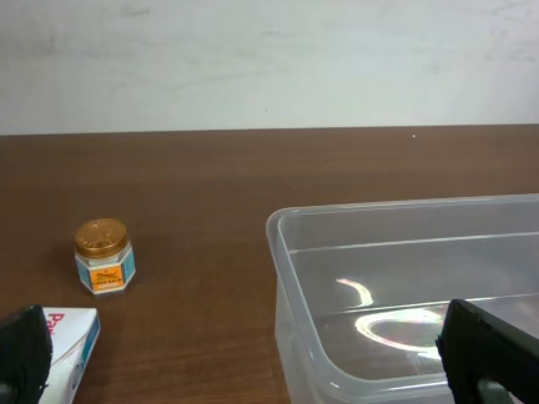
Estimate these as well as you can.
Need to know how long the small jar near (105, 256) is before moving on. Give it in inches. It measures roughly 2.3 inches.
